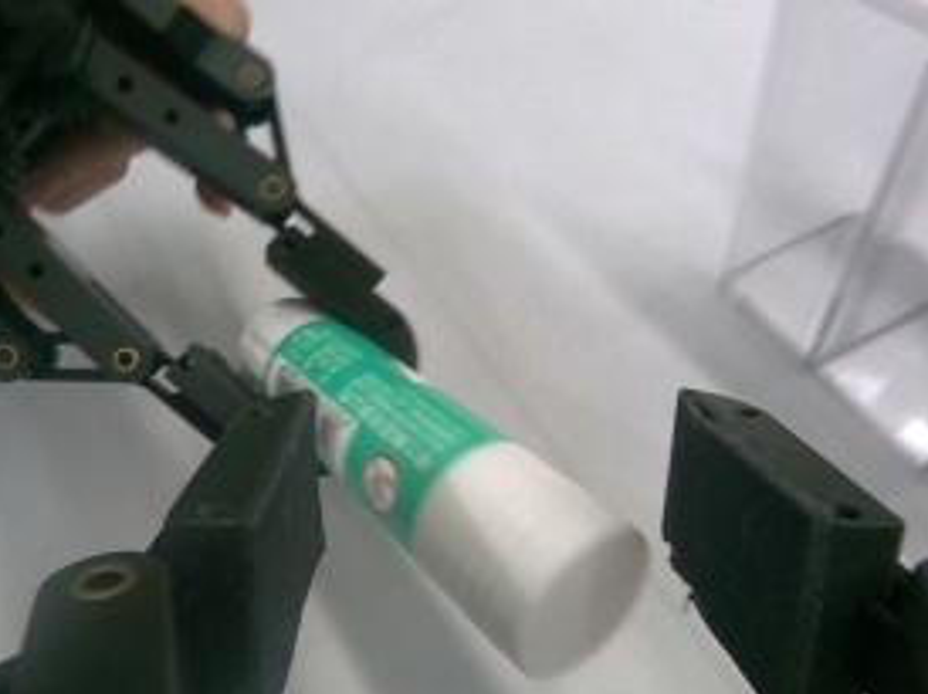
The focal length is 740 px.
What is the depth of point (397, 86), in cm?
33.6
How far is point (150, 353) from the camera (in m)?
0.148
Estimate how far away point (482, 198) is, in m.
0.283
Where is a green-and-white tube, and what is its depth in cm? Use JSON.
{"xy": [513, 536], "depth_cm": 10.6}
